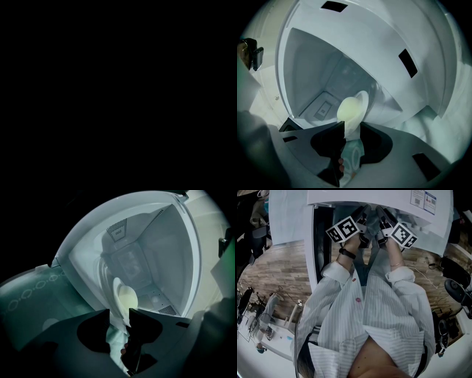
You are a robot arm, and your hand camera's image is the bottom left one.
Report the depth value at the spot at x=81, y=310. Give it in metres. 0.090 m
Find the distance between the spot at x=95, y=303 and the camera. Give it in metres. 0.096 m
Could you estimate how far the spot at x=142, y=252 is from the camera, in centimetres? 26.4 cm
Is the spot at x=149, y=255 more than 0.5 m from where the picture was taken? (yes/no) No
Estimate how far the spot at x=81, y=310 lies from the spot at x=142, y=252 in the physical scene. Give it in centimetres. 34.1 cm
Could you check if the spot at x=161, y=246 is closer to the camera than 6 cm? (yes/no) No
